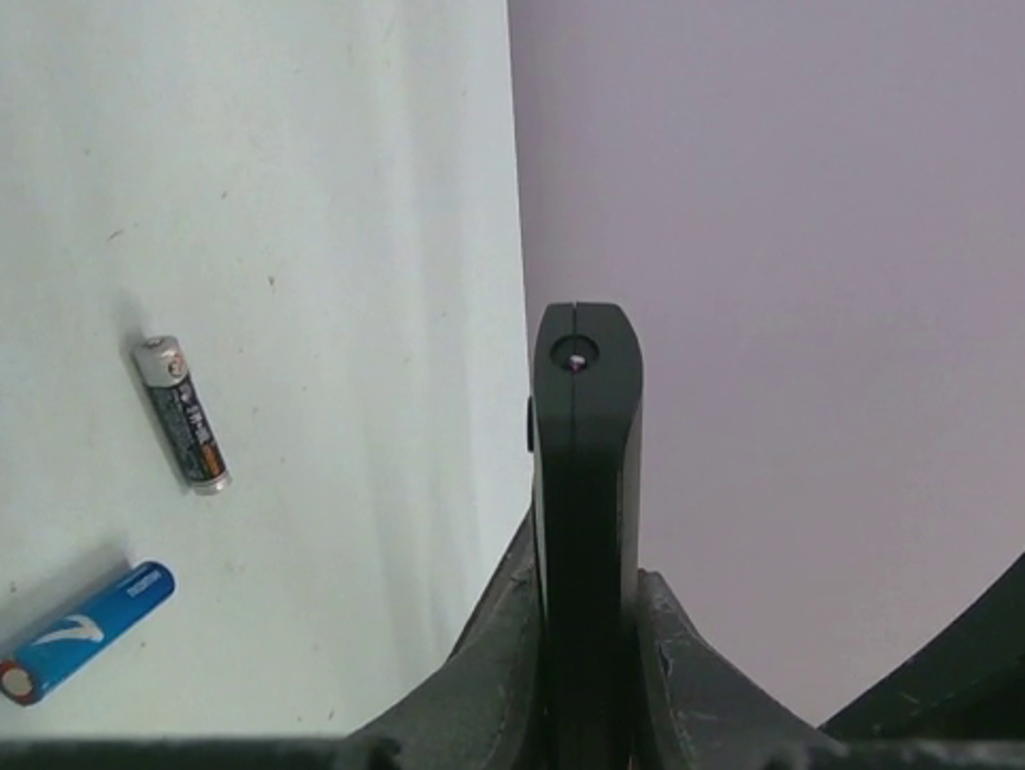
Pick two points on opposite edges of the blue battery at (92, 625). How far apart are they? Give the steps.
True size ~ 4.2 cm
Edge pixels: (1, 690), (168, 572)
Size in pixels = sqrt((168 - 1)**2 + (690 - 572)**2) = 204 px
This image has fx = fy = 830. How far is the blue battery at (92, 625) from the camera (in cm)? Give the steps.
Depth = focal length * true size / size in pixels = 830 * 4.2 / 204 = 17.1 cm
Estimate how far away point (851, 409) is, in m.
0.700
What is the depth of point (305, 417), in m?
0.282
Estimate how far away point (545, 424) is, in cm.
9.4
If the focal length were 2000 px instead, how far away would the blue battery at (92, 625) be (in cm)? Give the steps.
Depth = focal length * true size / size in pixels = 2000 * 4.2 / 204 = 41.2 cm
